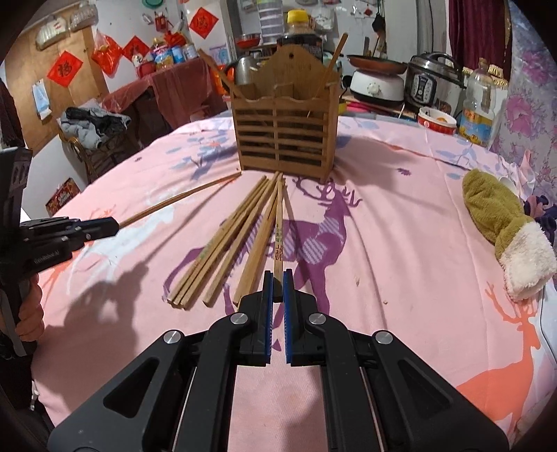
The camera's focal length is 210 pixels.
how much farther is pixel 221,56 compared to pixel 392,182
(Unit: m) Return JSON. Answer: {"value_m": 1.506}
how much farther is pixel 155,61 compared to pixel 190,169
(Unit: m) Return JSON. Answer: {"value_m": 0.805}
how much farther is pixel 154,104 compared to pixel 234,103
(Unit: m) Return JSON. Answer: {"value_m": 1.062}
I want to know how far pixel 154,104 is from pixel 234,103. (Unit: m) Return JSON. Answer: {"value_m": 1.632}
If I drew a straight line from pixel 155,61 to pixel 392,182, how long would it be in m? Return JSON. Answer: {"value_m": 1.930}
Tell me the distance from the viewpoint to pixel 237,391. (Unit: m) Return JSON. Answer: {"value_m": 0.113}
